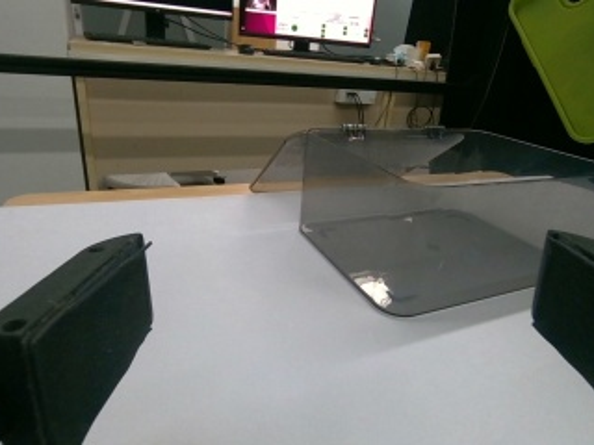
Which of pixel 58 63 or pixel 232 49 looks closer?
pixel 58 63

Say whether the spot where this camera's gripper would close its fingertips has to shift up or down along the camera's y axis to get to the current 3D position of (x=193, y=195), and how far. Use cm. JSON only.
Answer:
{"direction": "up", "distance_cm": 4.1}

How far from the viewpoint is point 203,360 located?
0.741ft

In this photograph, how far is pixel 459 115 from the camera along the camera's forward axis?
154.4cm

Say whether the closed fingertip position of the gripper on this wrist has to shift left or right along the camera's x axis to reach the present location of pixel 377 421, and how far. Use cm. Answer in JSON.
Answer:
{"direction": "right", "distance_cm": 2.9}

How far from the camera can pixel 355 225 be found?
0.30 meters

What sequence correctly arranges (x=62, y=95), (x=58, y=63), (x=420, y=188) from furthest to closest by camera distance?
(x=62, y=95) > (x=58, y=63) > (x=420, y=188)

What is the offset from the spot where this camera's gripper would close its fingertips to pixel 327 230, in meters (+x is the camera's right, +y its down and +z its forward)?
(0.015, 0.001, 0.228)

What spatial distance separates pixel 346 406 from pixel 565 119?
0.29m

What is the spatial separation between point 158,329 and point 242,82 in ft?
3.25

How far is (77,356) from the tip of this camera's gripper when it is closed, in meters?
0.07

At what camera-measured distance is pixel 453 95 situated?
5.007 feet

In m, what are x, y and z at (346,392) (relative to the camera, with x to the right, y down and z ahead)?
(0.026, 0.091, 0.214)

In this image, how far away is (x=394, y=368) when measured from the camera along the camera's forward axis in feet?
0.77

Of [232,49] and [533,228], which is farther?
[232,49]

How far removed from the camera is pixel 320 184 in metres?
0.34

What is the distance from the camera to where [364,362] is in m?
0.24

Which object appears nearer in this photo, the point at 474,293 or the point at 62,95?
the point at 474,293

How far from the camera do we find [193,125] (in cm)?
142.0

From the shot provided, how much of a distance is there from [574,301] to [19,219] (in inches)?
16.48

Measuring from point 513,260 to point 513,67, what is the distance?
53.62 inches

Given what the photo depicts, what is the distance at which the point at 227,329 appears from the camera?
25.3 centimetres

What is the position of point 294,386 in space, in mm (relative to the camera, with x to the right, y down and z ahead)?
(-1, 88, 215)

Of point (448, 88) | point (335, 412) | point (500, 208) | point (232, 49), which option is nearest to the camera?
point (335, 412)

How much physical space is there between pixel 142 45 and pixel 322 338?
140.1cm

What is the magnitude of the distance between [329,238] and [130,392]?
190 millimetres

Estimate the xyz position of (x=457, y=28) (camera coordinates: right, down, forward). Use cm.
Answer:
(55.3, -66.9, 137.4)
